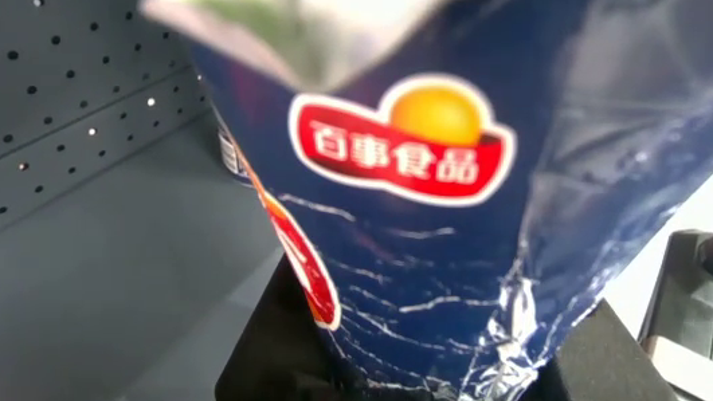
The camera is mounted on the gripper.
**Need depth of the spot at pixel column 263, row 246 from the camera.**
34.4 cm

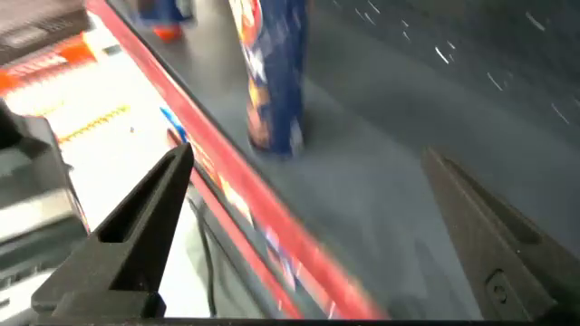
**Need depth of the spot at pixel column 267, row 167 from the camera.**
32.5 cm

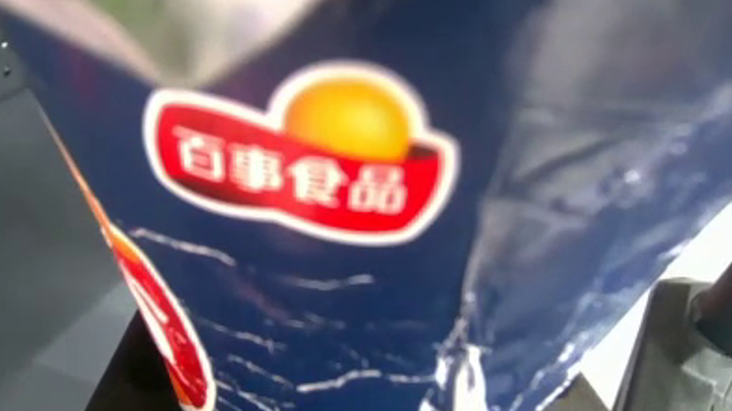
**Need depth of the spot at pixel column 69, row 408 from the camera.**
26.0 cm

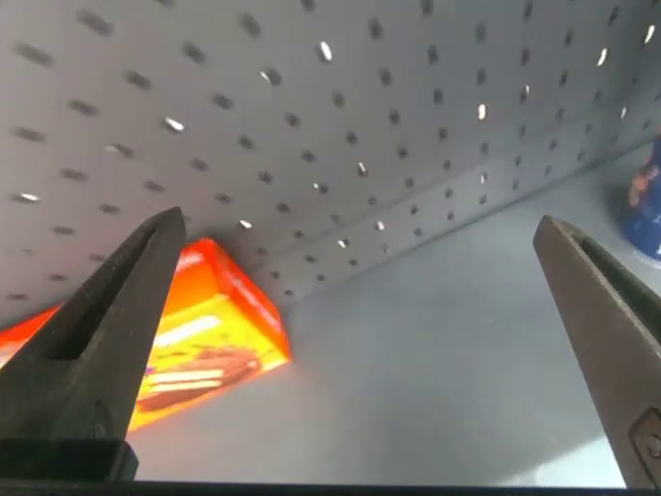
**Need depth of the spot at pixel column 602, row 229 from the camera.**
29.4 cm

